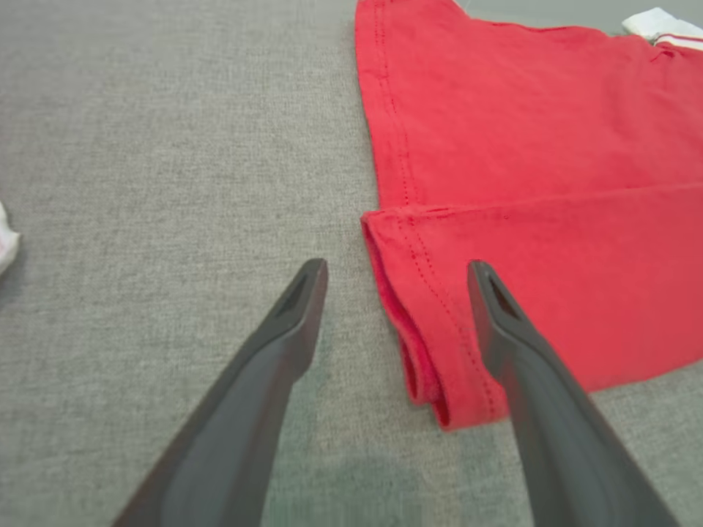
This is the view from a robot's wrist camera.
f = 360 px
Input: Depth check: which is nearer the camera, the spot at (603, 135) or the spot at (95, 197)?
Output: I'd say the spot at (95, 197).
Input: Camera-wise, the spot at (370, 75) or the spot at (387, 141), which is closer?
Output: The spot at (387, 141) is closer.
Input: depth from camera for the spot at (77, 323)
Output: The camera is 12.2 cm from the spot at (77, 323).
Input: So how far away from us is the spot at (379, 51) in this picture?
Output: Its depth is about 20.3 cm.
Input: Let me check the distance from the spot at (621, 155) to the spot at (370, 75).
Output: Estimated: 14.4 cm.
